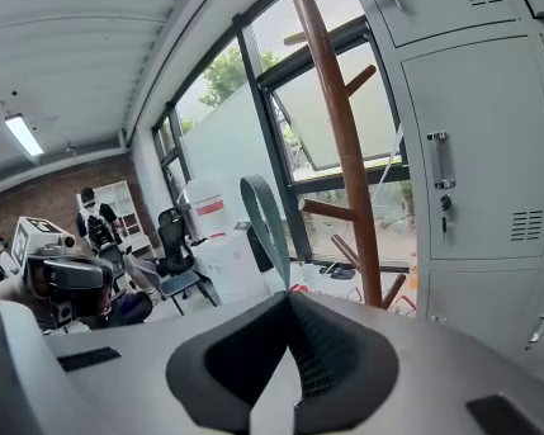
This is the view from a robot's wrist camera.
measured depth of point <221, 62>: 1.56 m
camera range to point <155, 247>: 3.78 m
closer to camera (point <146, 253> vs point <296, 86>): point <296, 86>
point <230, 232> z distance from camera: 1.49 m
